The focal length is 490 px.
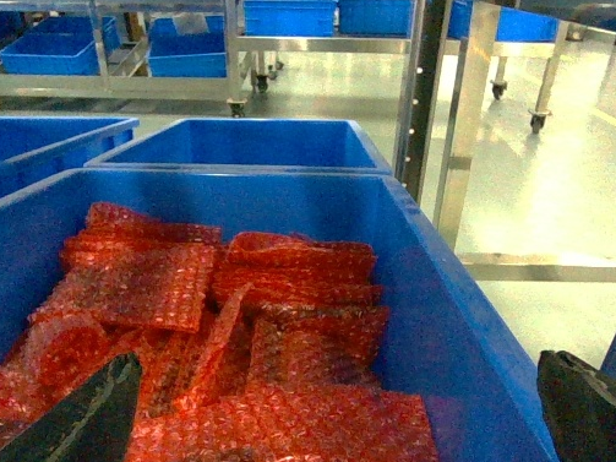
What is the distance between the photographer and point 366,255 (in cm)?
44.0

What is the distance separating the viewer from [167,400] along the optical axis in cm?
29.7

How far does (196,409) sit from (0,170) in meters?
0.420

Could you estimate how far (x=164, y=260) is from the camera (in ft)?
1.415

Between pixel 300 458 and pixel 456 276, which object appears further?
pixel 456 276

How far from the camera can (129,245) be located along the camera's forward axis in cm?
45.9

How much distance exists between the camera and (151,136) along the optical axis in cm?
75.0

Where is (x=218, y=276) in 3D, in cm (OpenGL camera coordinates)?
(-7.8, -4.0, -42.7)

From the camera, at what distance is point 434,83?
2.504ft

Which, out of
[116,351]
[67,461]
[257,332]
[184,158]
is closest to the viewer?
[67,461]

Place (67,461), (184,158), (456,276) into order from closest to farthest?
1. (67,461)
2. (456,276)
3. (184,158)

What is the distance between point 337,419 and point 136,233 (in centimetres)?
30.5

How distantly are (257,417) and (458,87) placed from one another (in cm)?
64.7

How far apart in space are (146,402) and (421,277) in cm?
18.8

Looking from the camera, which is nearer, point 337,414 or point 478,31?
point 337,414

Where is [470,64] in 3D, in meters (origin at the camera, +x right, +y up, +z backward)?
(0.231, 0.236, -0.723)

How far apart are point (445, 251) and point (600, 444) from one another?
0.774 feet

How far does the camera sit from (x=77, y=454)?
70 millimetres

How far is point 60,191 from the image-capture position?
0.463 metres

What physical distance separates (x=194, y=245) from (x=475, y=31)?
50.6 cm

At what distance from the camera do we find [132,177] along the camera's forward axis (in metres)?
0.513

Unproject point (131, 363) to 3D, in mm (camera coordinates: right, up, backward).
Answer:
(-34, -26, -93)

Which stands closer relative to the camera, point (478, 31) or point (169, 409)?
point (169, 409)
